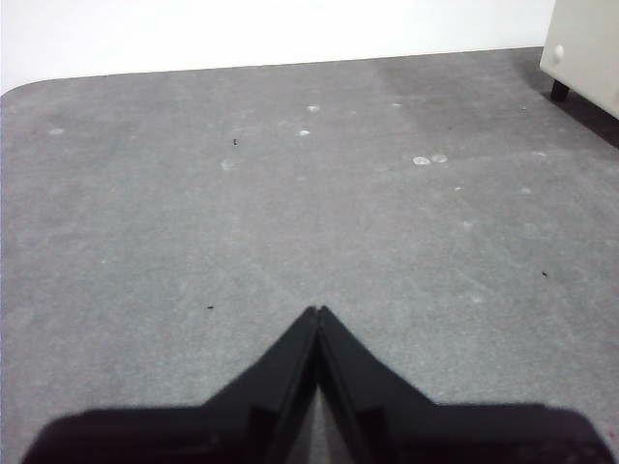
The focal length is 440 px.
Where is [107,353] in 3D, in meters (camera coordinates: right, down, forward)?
(-0.119, 0.069, 0.252)

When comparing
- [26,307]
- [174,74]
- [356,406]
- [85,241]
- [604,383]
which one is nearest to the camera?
[356,406]

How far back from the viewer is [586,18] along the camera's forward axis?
44.1 centimetres

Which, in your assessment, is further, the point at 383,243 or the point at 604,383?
the point at 383,243

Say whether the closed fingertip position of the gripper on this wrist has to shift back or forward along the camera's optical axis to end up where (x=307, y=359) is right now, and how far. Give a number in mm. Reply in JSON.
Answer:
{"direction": "back", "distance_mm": 23}

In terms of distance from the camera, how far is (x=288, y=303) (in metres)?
0.278

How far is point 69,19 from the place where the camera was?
61.2 centimetres

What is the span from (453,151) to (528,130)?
9.8 centimetres

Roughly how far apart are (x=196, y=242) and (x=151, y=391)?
0.411 feet

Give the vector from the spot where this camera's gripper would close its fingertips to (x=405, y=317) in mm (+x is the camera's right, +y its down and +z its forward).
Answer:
(53, 21, 141)

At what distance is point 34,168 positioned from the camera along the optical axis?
0.432 meters

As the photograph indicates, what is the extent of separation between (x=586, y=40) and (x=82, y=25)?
0.634m

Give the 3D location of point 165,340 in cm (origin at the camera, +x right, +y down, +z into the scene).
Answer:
(-8.8, 6.3, 25.8)

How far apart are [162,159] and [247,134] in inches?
3.70

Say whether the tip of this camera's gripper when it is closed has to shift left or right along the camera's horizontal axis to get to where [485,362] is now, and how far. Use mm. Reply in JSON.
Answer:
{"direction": "right", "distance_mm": 89}

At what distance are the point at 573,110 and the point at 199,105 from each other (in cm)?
44.0

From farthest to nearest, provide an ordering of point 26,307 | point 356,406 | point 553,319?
point 26,307 > point 553,319 > point 356,406

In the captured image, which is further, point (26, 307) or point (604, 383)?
point (26, 307)

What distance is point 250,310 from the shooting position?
274 millimetres

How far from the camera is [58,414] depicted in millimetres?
223

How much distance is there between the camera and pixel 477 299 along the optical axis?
27.5cm

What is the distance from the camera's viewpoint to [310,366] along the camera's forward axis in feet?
0.346

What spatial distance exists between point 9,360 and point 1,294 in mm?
64

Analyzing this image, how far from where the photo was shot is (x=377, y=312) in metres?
0.268

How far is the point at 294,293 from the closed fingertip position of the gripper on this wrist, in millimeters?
162

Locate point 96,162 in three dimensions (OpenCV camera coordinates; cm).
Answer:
(-21.8, -6.9, 43.7)

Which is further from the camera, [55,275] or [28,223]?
[28,223]
